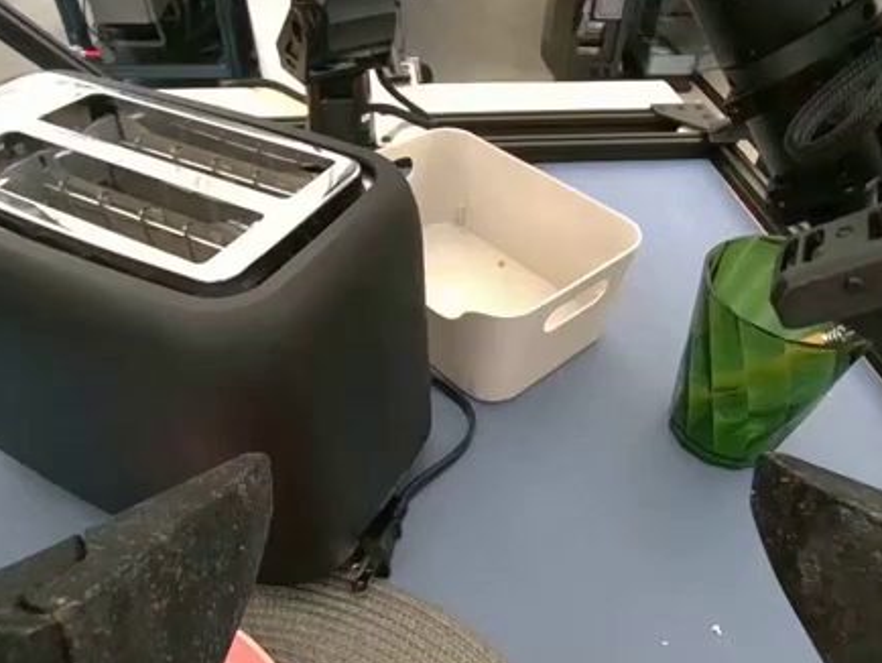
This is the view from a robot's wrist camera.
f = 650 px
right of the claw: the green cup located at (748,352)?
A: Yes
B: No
A
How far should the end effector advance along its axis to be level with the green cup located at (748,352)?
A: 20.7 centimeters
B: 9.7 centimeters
A
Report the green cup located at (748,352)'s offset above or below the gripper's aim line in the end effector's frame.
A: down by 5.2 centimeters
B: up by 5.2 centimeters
A
